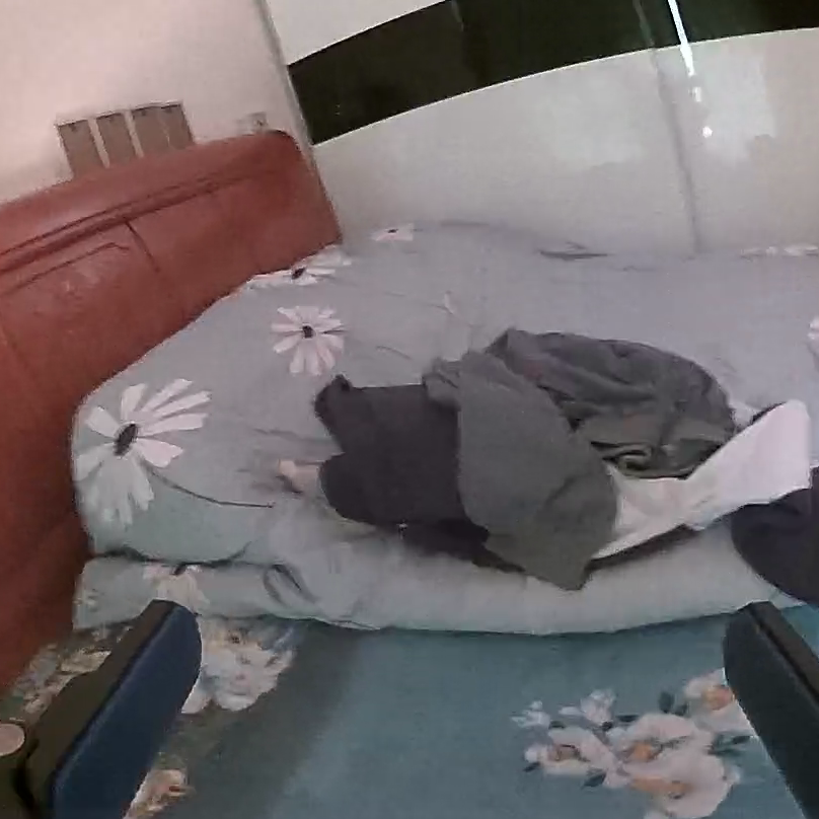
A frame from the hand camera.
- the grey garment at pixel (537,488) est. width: 12.1 centimetres
